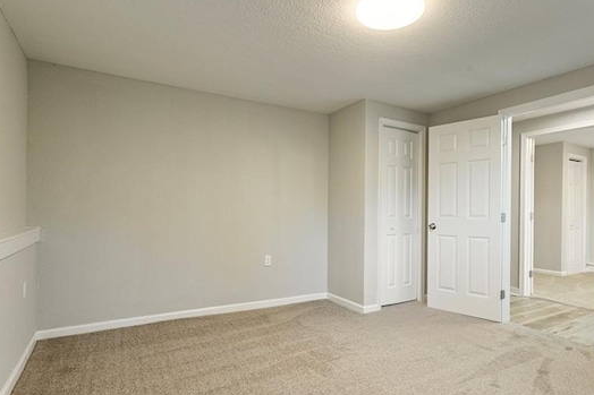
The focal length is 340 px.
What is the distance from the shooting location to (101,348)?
2.76m

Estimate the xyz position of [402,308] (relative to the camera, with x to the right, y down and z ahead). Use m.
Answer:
(1.22, 1.28, 3.85)

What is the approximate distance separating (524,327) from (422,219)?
159 centimetres

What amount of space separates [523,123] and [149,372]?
5.04 meters

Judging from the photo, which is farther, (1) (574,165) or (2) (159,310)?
(1) (574,165)

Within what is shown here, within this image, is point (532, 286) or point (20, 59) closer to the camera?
point (20, 59)

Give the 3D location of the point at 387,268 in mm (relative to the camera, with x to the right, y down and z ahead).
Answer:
(1072, 849, 3994)

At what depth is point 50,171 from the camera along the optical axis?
10.0 ft

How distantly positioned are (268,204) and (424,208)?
1.95 metres

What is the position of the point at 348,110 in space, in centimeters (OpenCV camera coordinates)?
(62, -103, 411)

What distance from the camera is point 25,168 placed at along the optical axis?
2.95 m

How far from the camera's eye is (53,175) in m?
3.07

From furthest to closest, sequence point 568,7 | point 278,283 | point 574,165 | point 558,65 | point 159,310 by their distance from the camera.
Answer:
point 574,165 > point 278,283 > point 159,310 > point 558,65 > point 568,7

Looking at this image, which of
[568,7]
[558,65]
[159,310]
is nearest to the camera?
[568,7]

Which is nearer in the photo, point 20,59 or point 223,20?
point 223,20

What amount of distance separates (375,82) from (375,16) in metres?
1.32

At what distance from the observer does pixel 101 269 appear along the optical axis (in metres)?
3.20

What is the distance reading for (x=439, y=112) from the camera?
4.22m

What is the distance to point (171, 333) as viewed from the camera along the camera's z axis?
10.1 feet

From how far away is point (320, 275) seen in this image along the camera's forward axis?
4324 millimetres

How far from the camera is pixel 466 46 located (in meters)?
2.55

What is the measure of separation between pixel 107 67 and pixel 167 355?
249 cm

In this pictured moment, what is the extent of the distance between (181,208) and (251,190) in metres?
0.78
